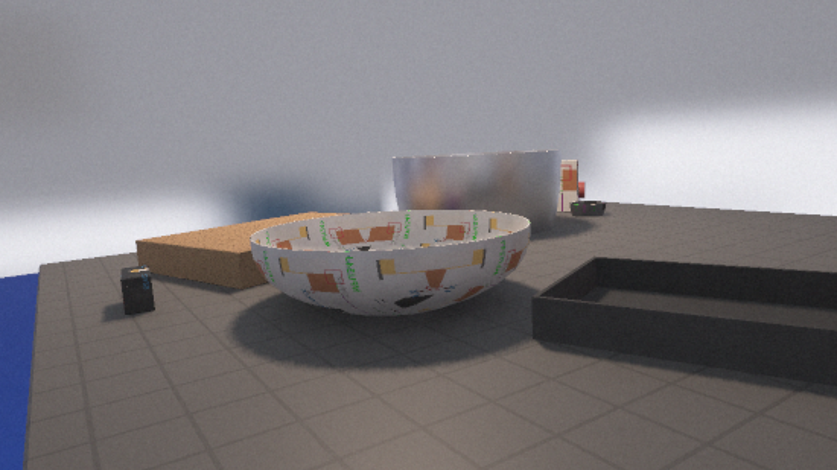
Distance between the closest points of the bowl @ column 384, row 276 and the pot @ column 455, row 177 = 153 millimeters
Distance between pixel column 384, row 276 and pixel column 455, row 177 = 370 millimeters
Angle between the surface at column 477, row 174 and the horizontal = 88 degrees
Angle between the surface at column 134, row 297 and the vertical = 0 degrees
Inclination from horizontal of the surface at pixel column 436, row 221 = 82 degrees
